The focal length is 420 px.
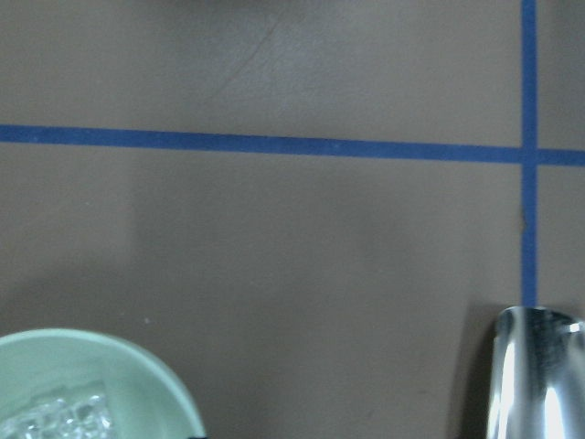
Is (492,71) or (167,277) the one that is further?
(492,71)

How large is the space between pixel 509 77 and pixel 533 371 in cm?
17.4

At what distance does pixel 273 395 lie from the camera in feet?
0.784

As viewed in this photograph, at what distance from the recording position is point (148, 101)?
0.806ft

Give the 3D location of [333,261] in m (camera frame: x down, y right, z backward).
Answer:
(0.025, 0.023, -0.247)

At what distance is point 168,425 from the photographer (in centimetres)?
23.0

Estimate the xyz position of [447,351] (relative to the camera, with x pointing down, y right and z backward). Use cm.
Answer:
(7.8, 9.0, -24.7)

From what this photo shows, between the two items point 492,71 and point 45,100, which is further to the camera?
point 492,71

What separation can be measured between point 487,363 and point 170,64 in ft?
0.839

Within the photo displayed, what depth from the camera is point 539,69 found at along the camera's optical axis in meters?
0.265

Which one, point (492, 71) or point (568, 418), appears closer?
point (568, 418)

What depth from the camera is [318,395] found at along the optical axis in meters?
0.241

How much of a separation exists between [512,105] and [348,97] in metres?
0.103

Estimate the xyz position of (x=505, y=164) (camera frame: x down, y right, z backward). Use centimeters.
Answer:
(-3.3, 12.9, -25.8)

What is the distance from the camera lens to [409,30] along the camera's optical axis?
26.0 centimetres

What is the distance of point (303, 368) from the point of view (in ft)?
0.791

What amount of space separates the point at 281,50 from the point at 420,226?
5.26 inches

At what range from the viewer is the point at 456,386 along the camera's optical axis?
24.6cm

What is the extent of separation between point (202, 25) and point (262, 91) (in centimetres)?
5.4

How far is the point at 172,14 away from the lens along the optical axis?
251 millimetres

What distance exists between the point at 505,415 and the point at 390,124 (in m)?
0.172
